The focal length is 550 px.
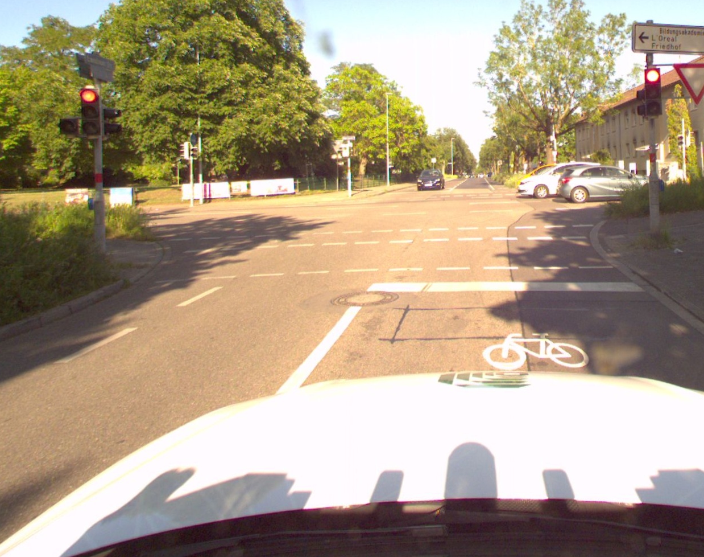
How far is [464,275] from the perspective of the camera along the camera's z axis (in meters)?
7.73

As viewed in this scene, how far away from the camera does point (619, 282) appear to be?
6.68m

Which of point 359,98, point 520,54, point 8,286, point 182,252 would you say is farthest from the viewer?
point 359,98

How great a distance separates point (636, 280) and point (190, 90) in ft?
94.5

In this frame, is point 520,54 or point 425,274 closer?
point 425,274

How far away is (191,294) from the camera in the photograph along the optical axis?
7908 millimetres

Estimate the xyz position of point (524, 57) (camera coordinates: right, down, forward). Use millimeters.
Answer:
(10844, -13720, 32296)

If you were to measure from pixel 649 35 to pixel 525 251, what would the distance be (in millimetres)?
4330

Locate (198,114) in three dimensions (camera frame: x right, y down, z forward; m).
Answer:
(-7.99, -8.66, 30.82)

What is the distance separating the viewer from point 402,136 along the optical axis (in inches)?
2063

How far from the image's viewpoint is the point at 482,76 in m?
35.9

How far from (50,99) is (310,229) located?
22.2 metres

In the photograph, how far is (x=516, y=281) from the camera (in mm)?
7004

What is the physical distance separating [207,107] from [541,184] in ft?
61.5

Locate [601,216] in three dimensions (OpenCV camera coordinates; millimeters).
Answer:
(6432, -1448, 13393)

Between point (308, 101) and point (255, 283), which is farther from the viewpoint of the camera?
point (308, 101)

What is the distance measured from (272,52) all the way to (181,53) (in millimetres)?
5544

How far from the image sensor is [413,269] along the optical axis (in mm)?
8203

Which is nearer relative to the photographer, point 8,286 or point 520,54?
point 8,286

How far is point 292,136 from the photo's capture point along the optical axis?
3106 cm

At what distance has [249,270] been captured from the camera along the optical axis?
9500mm

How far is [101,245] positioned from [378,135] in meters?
43.0

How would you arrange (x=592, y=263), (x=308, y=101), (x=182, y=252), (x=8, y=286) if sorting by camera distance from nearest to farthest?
1. (x=8, y=286)
2. (x=592, y=263)
3. (x=182, y=252)
4. (x=308, y=101)
